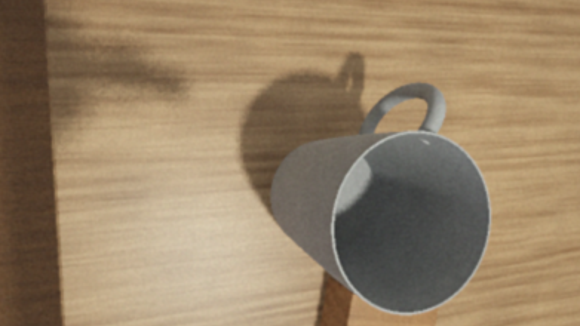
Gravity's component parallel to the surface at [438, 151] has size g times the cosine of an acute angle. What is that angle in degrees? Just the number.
2
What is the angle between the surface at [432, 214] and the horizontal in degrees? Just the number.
87
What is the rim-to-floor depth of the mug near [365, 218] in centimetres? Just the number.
11
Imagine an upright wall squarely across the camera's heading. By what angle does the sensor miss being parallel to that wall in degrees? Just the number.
70
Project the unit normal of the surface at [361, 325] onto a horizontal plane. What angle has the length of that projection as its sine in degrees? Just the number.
0
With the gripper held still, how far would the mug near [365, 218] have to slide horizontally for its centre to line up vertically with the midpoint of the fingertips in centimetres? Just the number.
10
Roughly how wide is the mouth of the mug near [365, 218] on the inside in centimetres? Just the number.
9
